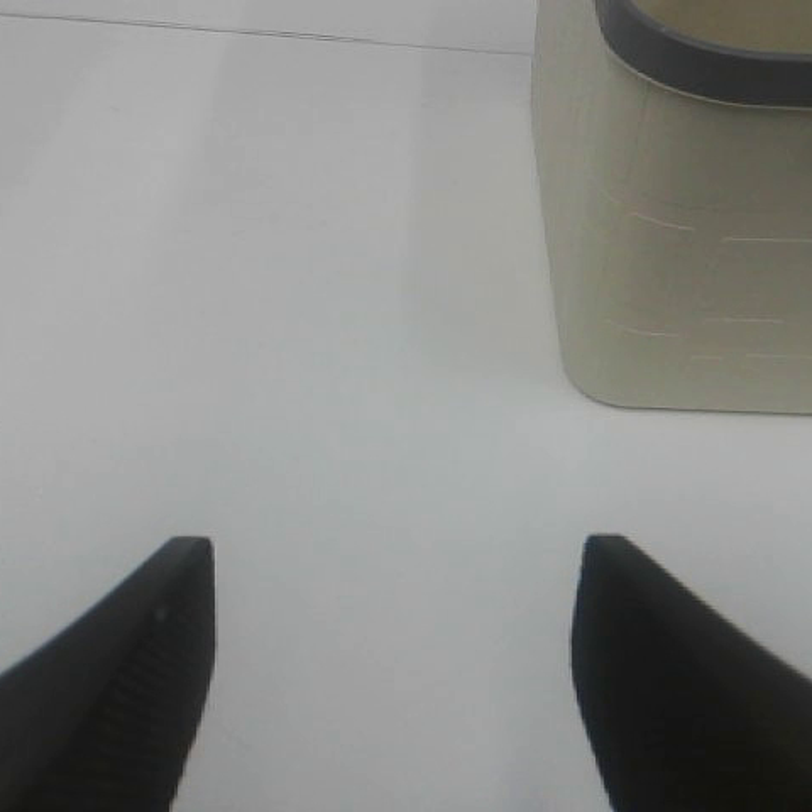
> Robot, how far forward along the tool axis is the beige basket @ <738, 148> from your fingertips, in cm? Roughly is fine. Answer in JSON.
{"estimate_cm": 23}
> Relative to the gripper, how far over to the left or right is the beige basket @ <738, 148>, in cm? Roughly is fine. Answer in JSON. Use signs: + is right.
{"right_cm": 13}
